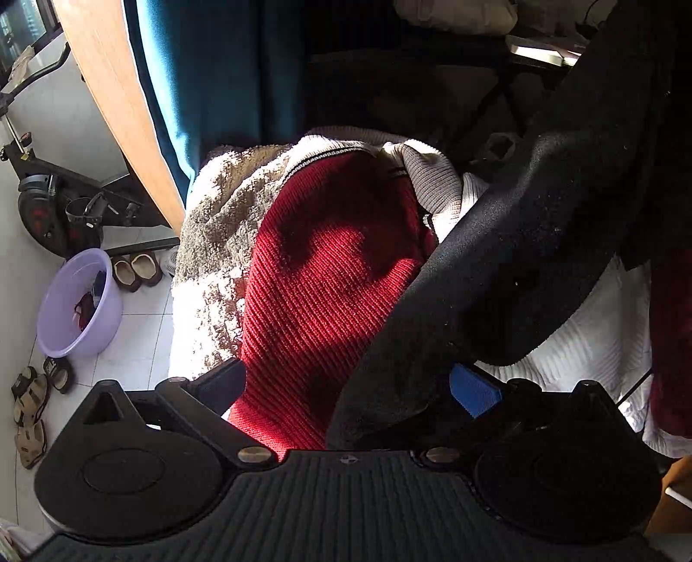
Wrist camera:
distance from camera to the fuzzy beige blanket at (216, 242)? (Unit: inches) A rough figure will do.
12 in
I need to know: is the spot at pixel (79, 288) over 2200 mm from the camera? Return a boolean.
false
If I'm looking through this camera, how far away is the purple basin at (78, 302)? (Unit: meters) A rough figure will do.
1.00 m
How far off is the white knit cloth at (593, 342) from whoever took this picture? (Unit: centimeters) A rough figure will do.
19 cm
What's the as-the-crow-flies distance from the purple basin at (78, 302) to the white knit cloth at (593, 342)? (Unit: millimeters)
1549 mm
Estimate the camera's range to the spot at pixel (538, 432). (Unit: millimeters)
61 mm
